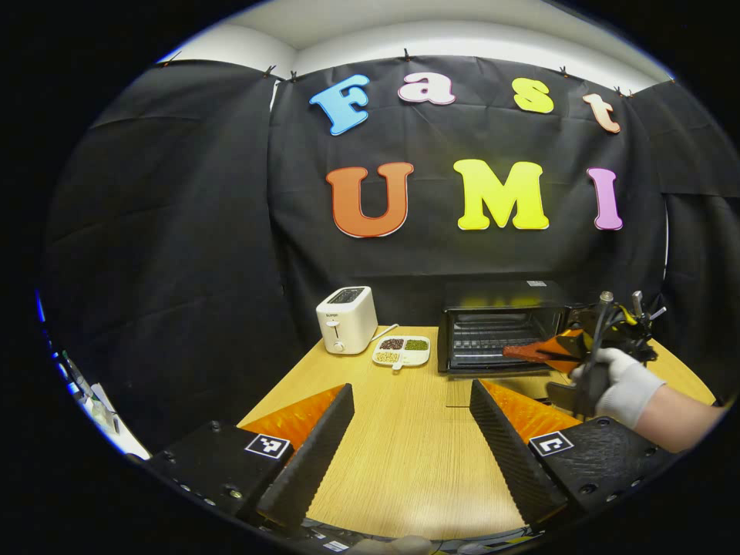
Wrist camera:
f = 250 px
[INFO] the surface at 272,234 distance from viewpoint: 80.1 centimetres.
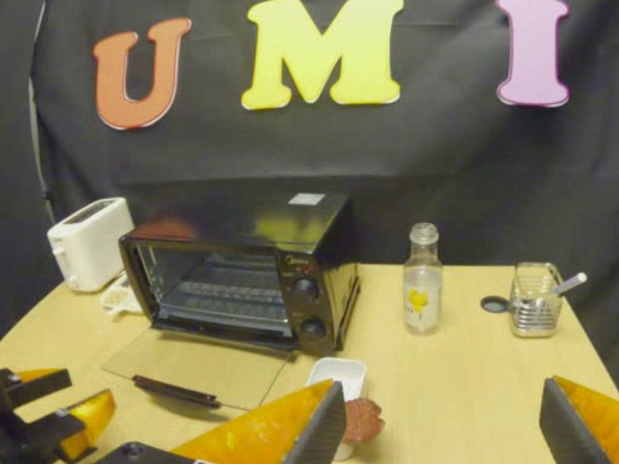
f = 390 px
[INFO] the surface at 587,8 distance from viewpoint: 54.4 centimetres.
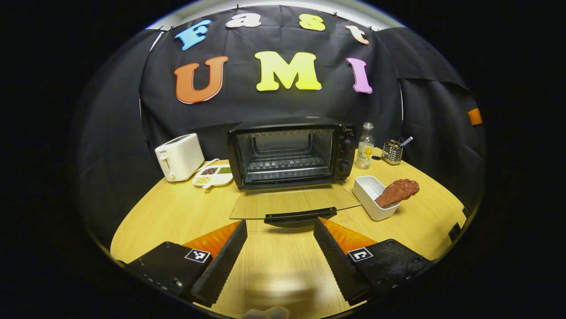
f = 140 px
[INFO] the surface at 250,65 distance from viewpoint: 54.0 centimetres.
